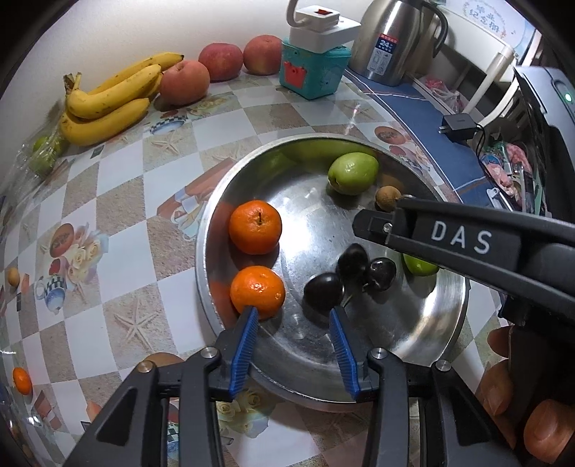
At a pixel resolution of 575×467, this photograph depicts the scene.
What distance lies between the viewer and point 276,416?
13.5 cm

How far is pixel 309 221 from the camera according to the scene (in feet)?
0.632

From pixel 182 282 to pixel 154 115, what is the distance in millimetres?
250

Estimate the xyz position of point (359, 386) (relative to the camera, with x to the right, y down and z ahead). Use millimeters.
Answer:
(24, 46, 63)

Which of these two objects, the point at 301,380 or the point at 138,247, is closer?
the point at 301,380

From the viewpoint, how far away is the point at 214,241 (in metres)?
0.149

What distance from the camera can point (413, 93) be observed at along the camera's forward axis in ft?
1.138

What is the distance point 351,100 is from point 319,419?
0.406 metres

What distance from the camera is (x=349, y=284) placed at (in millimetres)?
178

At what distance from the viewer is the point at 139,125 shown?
0.212 metres

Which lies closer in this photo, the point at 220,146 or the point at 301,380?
the point at 301,380

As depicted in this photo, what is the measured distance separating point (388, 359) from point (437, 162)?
1.034 feet

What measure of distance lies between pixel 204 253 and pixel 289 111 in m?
0.218

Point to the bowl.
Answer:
(446, 344)

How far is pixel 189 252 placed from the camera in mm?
170

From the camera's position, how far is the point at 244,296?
136 millimetres

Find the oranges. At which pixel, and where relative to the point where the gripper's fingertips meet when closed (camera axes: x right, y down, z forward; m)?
(255, 226), offset (-0.024, -0.053, 0.018)

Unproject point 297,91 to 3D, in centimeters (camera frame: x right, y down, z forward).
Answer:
(0.9, -23.5, 25.9)

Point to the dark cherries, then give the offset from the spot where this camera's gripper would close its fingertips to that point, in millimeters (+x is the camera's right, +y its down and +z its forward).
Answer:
(323, 291), offset (23, -8, 20)
